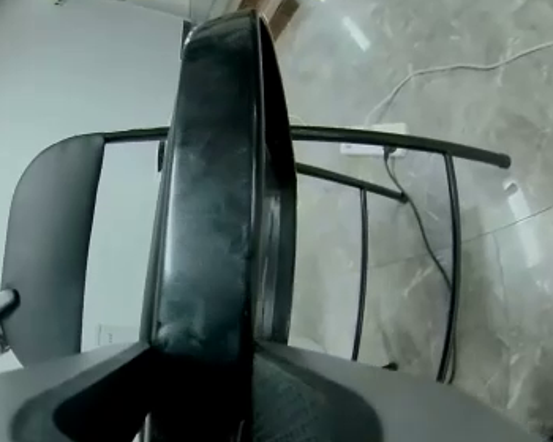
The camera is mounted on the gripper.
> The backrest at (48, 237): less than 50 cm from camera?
Yep
